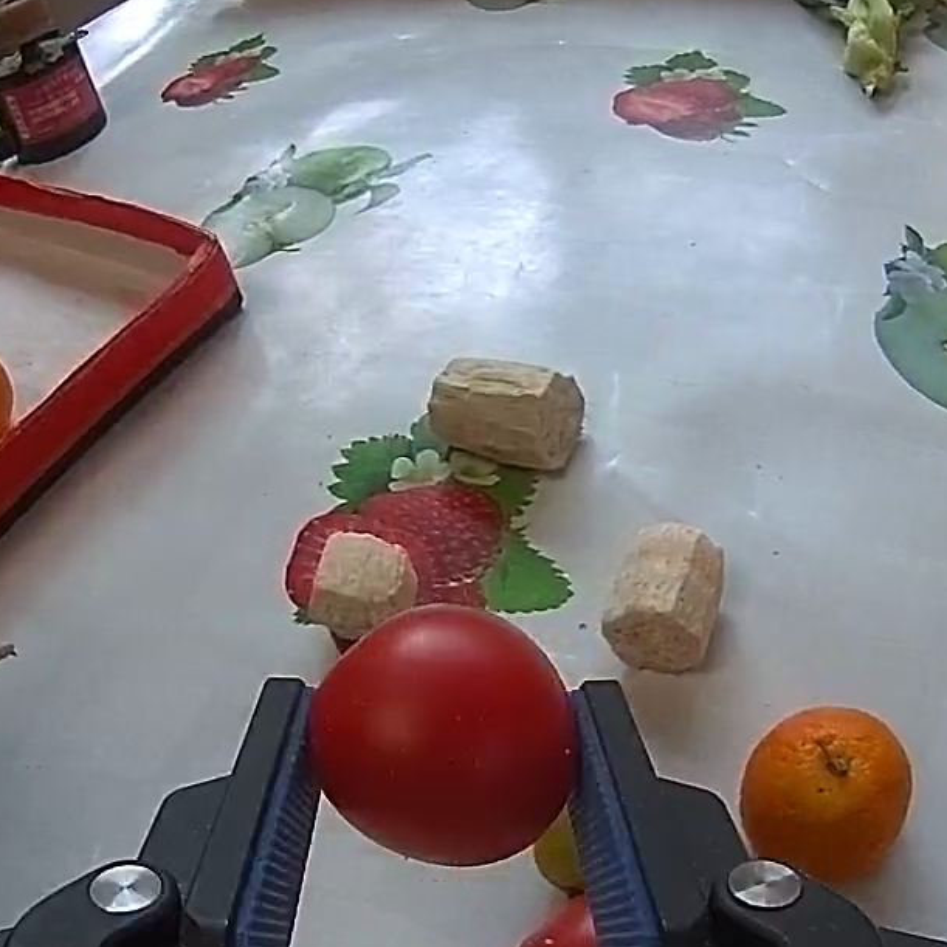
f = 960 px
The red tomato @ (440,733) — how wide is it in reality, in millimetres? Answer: I'd estimate 30 mm.
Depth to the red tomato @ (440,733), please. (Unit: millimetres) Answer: Somewhere near 100 mm.
